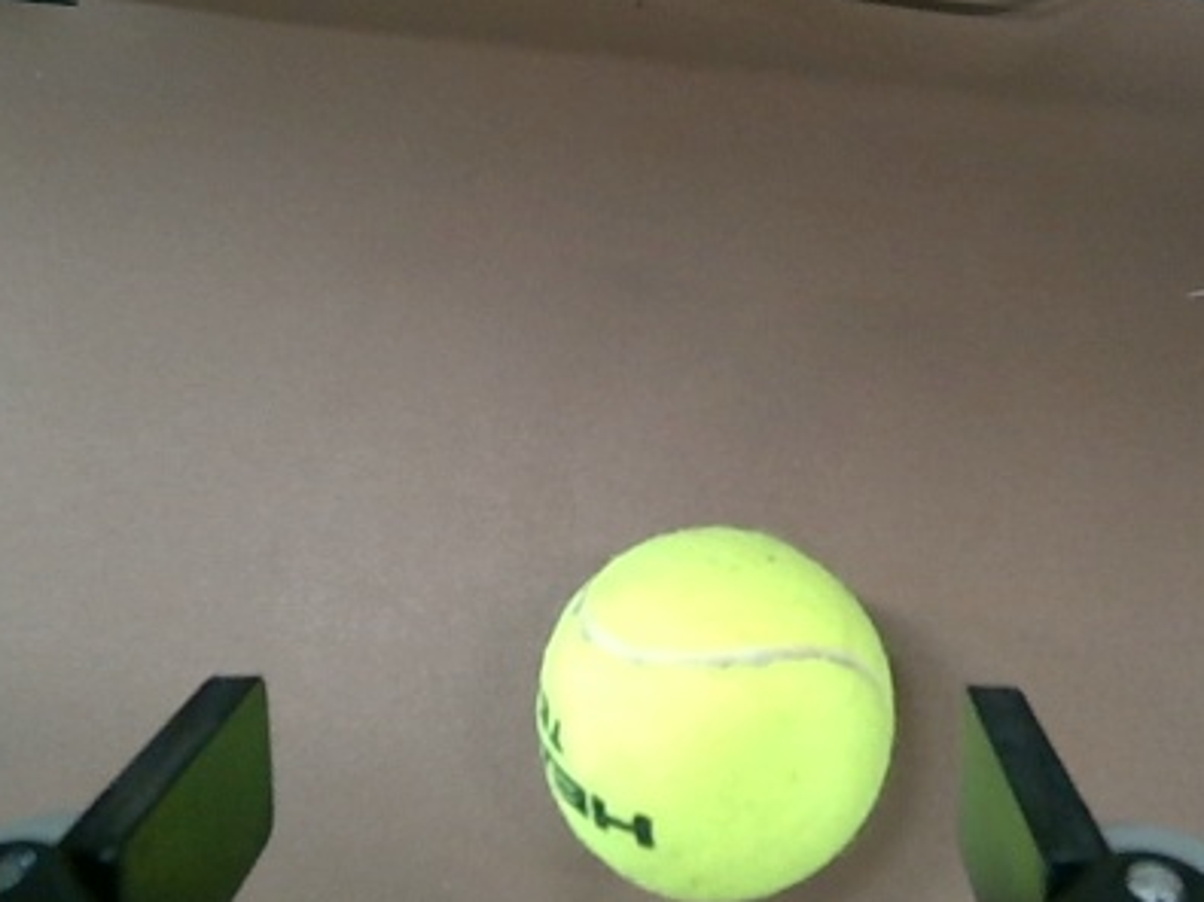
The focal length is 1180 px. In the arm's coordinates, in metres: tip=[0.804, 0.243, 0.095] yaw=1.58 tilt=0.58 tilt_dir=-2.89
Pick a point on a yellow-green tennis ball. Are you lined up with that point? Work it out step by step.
Yellow-green tennis ball: pixel (711, 674)
Going straight down, the gripper lands at: (668, 734)
Gap right in the picture ≈ 0.007 m
Gap up in the picture ≈ 0.009 m
Picture right, in the arm's axes = (cos(yaw), sin(yaw)) = (cos(1.58), sin(1.58)) = (-0.009, 1.000)
Picture up, in the arm's axes = (-sin(yaw), cos(yaw)) = (-1.000, -0.009)
Move = gap right × picture right + gap up × picture up = 0.007 × (-0.009, 1.000) + 0.009 × (-1.000, -0.009) = (-0.009, 0.007) m
Goal = tip + move = (0.804, 0.243) + (-0.009, 0.007) = (0.795, 0.250) m
Length of the move = √((-0.009)² + 0.007²) = 0.011 m
Lined up (within 0.02 m)? 0.011 < 0.02, so yes
